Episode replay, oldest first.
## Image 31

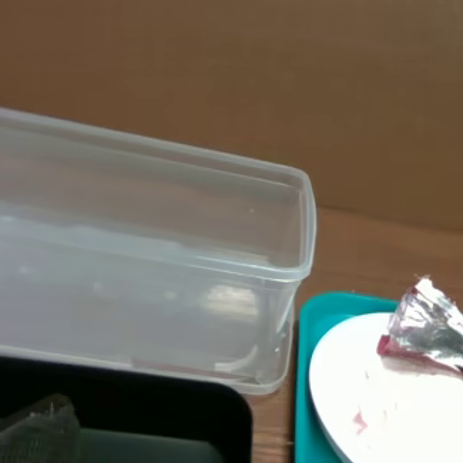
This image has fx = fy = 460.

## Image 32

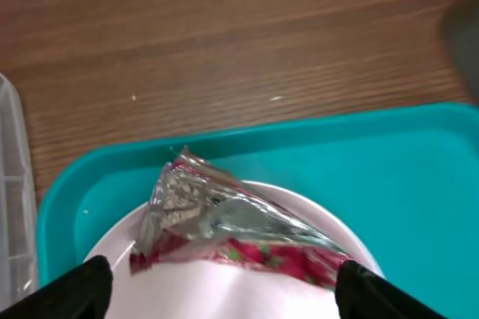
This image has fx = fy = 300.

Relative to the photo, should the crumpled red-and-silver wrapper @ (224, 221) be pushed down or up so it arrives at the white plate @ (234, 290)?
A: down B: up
A
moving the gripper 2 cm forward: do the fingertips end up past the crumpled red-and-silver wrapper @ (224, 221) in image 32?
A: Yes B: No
B
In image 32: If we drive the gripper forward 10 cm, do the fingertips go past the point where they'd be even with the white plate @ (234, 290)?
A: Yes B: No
A
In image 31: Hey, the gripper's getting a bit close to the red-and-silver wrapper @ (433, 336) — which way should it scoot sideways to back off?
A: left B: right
A
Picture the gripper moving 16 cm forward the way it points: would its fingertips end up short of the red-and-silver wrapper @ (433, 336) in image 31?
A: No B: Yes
B
